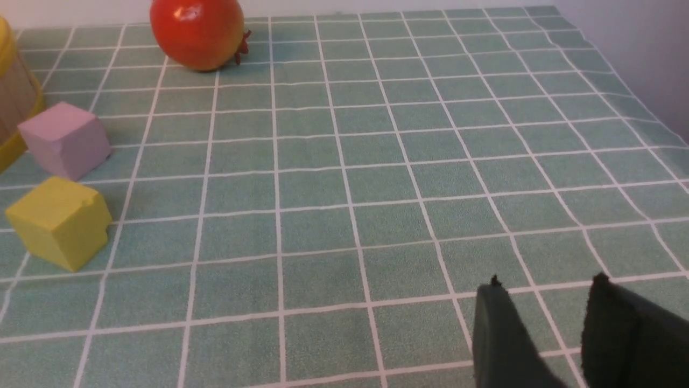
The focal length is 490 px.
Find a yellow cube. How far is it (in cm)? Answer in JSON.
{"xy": [61, 219], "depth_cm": 26.2}
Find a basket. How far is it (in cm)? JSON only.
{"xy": [22, 103], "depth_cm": 35.2}
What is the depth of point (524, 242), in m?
0.307
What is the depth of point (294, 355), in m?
0.247
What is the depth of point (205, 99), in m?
0.413
